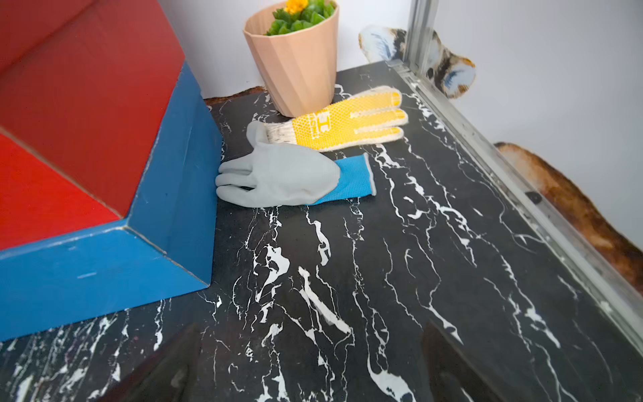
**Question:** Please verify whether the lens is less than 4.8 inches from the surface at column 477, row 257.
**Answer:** no

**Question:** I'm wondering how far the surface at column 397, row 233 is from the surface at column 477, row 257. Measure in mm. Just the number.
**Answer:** 74

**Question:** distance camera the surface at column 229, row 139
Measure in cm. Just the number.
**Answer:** 38.7

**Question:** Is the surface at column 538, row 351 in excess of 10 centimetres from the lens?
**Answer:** yes

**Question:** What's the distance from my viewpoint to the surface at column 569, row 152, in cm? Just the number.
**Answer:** 25.1

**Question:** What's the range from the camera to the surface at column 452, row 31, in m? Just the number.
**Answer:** 0.377

